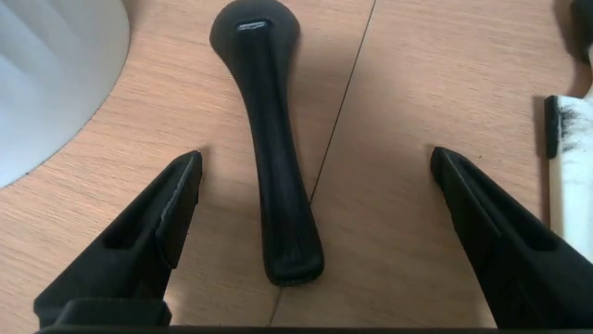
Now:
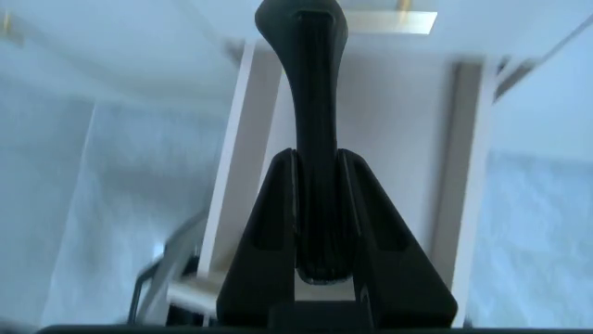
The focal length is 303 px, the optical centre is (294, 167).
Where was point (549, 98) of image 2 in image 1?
out of view
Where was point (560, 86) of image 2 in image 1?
out of view
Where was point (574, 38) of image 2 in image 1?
out of view
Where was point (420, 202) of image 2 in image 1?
out of view
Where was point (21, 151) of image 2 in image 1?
out of view
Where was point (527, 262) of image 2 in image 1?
out of view
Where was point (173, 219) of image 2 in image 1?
out of view
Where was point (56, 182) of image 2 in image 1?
out of view
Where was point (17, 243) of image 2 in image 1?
out of view
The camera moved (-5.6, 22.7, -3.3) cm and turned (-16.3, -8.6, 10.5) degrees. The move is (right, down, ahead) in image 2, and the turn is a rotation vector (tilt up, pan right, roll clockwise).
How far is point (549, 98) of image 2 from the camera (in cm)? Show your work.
Same point in image 1: out of view, so can't triangulate
Depth ≈ 38.5 cm
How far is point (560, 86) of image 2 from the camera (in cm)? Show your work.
Same point in image 1: out of view, so can't triangulate
Depth ≈ 35.0 cm
